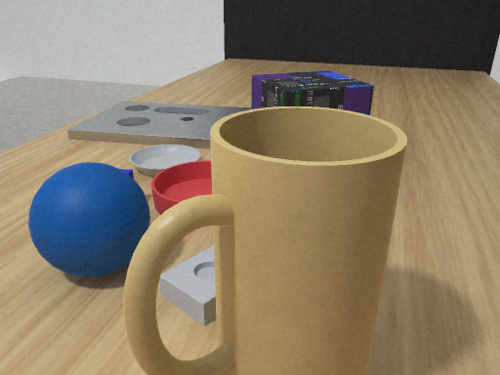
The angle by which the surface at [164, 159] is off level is 2°.
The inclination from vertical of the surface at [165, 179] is 4°.
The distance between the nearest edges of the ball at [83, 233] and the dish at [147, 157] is 0.10 metres.
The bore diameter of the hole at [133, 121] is 0.04 metres.
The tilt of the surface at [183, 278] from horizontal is 0°.
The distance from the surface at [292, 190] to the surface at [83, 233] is 0.14 metres.
